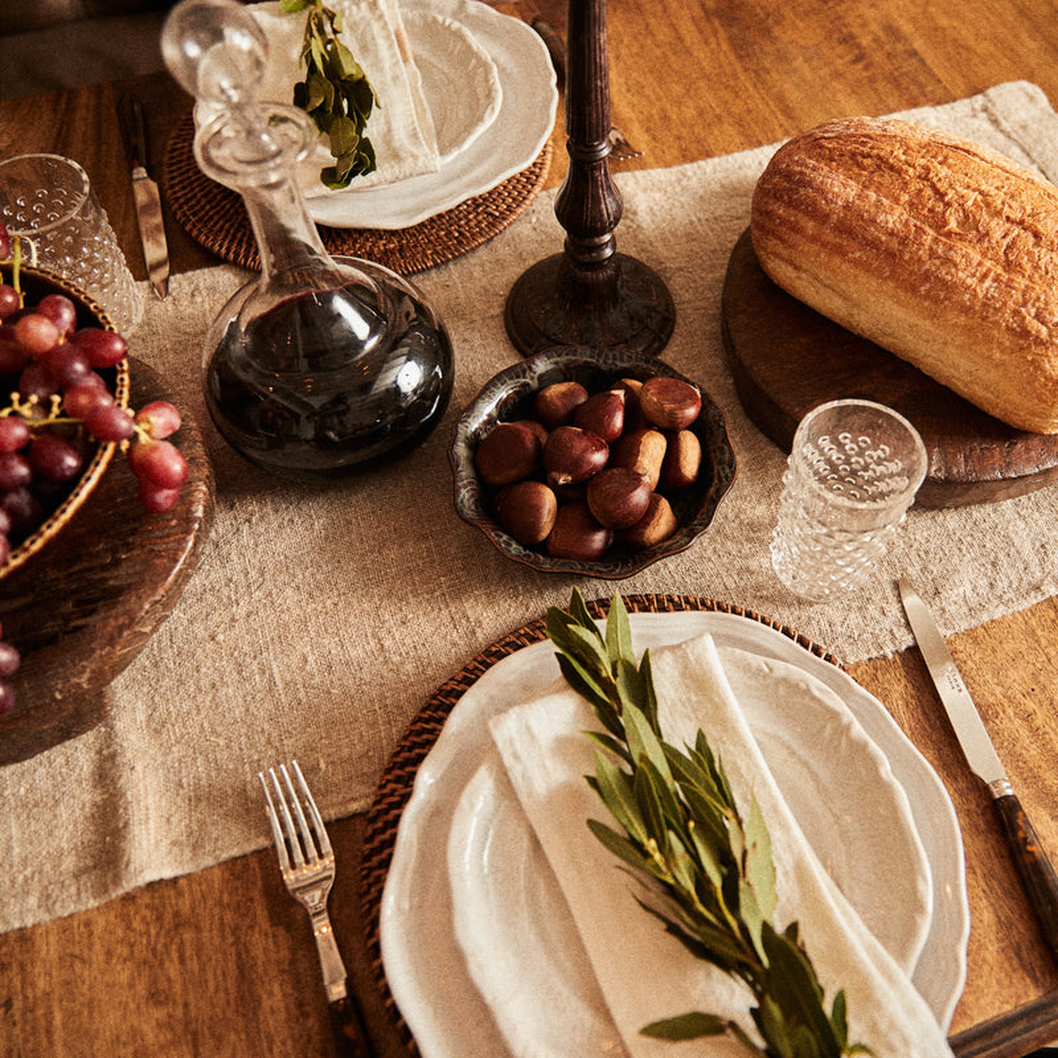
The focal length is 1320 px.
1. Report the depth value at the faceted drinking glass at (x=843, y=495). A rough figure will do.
Looks like 31 inches.
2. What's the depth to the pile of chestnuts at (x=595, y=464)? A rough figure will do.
I'd estimate 30 inches.
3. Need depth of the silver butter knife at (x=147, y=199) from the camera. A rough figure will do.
Roughly 39 inches from the viewpoint.
